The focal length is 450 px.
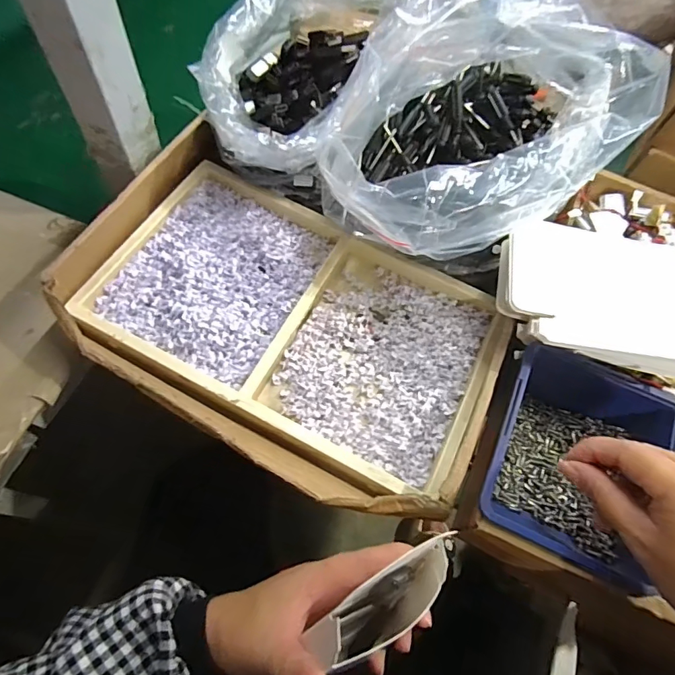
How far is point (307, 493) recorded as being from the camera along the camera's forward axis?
318 mm

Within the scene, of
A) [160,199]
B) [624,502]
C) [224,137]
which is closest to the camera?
[624,502]

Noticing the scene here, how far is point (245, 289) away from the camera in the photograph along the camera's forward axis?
0.398 metres

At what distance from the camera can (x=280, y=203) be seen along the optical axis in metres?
0.428

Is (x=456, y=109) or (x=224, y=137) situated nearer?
(x=224, y=137)

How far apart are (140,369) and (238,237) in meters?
0.141

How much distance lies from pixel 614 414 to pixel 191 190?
41.7 centimetres

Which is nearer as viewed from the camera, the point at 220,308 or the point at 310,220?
the point at 220,308

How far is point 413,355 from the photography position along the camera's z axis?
1.258 ft

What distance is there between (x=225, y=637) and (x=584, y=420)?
30.5 cm

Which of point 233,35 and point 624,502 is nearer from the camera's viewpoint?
point 624,502

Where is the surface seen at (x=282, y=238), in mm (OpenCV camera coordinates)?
(-52, -93, 423)

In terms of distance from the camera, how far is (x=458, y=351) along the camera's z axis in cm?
38.6

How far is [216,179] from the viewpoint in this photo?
44.1cm

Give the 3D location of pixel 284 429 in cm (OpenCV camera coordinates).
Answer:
(-4.0, 7.1, 34.6)

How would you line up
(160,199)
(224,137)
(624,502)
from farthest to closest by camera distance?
1. (160,199)
2. (224,137)
3. (624,502)

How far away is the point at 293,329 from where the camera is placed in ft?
1.239

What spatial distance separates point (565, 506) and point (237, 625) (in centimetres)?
24.6

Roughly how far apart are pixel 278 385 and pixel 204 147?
244 mm

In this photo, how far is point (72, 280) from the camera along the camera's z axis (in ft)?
1.169

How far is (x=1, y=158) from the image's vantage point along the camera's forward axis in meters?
0.482

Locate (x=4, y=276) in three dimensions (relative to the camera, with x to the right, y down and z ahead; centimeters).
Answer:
(-29.9, -5.5, 40.7)

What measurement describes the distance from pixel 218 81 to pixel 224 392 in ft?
0.809
